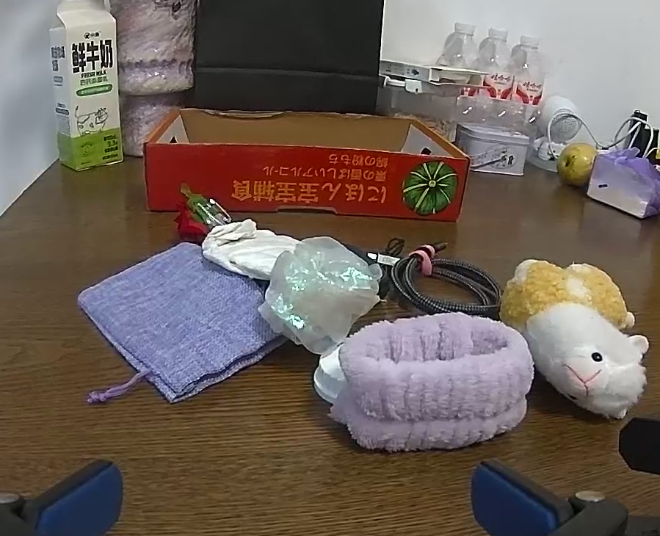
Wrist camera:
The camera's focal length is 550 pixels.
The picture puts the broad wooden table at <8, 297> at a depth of 0.36 metres.
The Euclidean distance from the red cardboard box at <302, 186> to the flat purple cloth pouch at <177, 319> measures 0.25 metres.
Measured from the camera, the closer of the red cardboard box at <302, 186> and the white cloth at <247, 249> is the white cloth.
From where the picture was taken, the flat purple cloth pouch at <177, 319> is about 0.32 metres away.
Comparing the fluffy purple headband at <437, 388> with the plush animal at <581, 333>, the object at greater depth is the plush animal.
